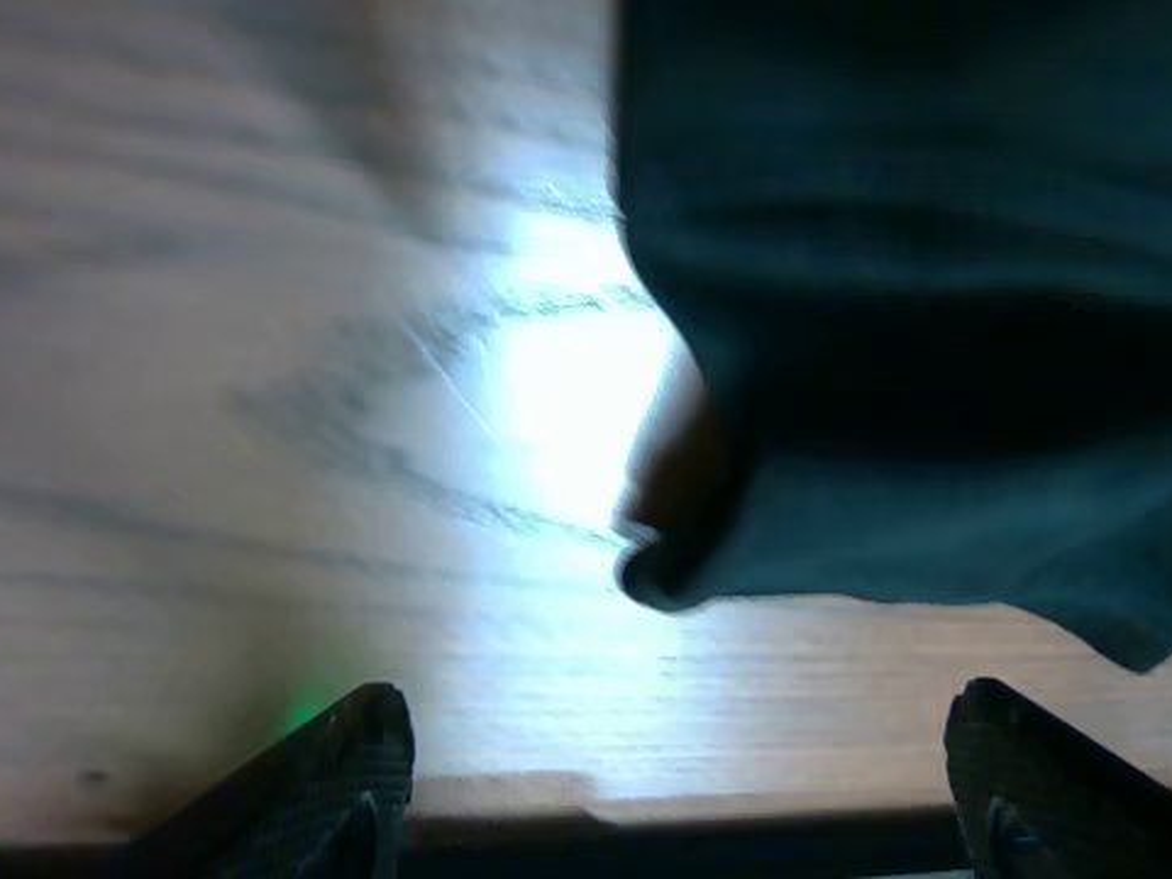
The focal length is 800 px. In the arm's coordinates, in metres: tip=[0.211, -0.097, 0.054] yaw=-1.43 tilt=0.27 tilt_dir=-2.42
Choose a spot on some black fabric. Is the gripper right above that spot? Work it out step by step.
Black fabric: at (1043, 242)
Spot straight below the gripper: (625, 391)
Gap right in the picture ≈ 0.075 m
Gap up in the picture ≈ 0.026 m
Picture right, in the arm's axes = (cos(yaw), sin(yaw)) = (cos(-1.43), sin(-1.43)) = (0.140, -0.990)
Picture up, in the arm's axes = (-sin(yaw), cos(yaw)) = (0.990, 0.140)
Move = gap right × picture right + gap up × picture up = 0.075 × (0.140, -0.990) + 0.026 × (0.990, 0.140) = (0.036, -0.071) m
New position = tip + move = (0.211, -0.097) + (0.036, -0.071) = (0.247, -0.168) m
Distance to move = √(0.036² + (-0.071)²) = 0.080 m
Lined up (within 0.02 m)? 0.080 ≥ 0.02, so no
